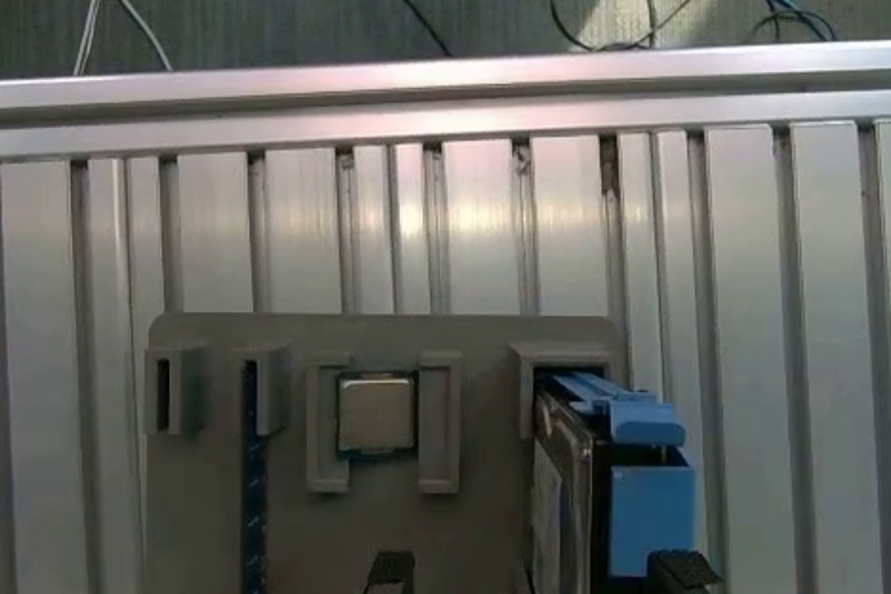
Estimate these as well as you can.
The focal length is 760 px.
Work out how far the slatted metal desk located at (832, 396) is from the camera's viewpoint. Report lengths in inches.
approximately 13.5 in
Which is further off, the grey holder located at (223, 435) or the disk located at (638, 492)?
the grey holder
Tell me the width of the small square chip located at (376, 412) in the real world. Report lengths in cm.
approximately 3.2 cm
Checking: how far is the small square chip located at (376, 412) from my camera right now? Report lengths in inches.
approximately 12.6 in
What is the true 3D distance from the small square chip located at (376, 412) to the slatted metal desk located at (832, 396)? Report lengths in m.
approximately 0.206 m
